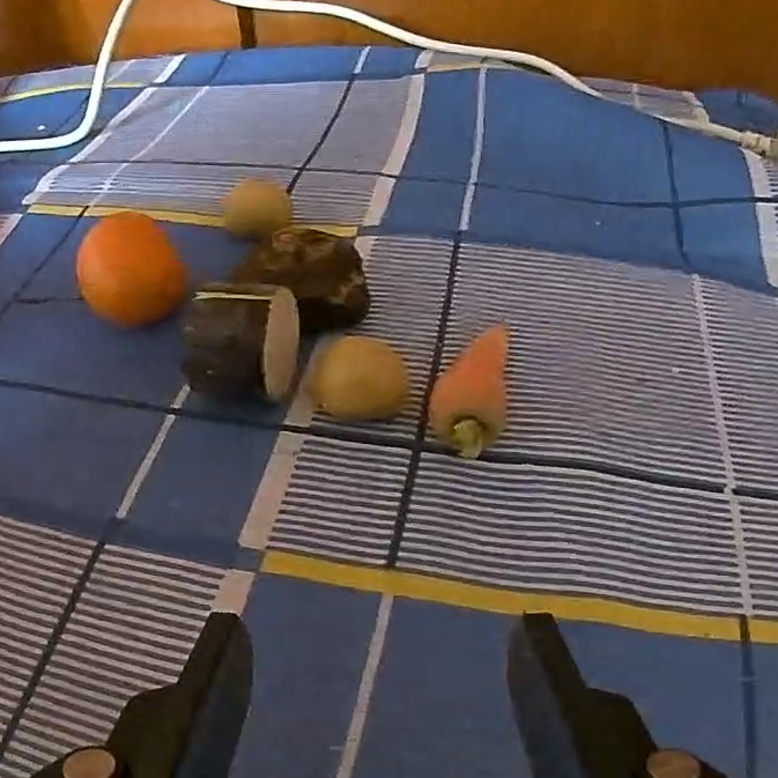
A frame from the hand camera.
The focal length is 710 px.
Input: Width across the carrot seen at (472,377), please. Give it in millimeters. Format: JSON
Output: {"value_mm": 22}
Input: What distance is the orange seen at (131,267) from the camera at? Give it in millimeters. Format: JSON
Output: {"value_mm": 226}
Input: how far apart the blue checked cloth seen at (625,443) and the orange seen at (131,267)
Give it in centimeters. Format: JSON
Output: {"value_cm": 17.0}
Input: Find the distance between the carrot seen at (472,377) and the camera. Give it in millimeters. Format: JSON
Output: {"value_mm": 202}
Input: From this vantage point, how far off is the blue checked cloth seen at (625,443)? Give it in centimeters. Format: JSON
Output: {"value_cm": 20.6}
